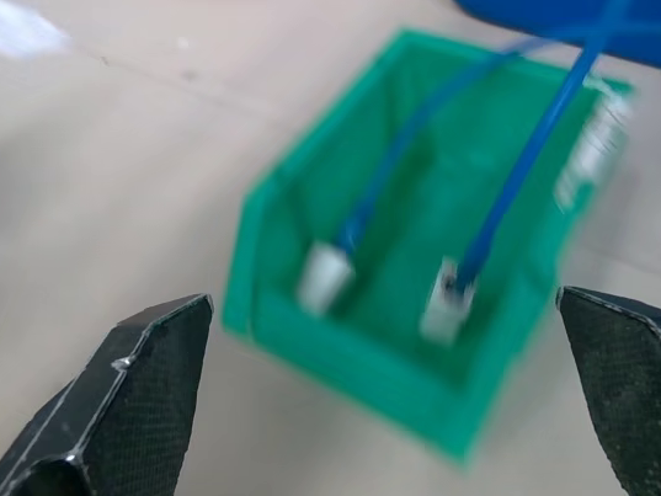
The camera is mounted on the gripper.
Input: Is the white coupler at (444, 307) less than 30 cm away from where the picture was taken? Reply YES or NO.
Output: YES
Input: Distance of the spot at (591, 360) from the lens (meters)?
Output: 0.09 m
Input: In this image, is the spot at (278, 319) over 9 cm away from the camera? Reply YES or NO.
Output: YES
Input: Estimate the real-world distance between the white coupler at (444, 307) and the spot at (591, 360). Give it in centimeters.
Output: 11 cm
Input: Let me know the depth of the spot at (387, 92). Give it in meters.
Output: 0.25 m
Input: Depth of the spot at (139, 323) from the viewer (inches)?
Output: 3 in
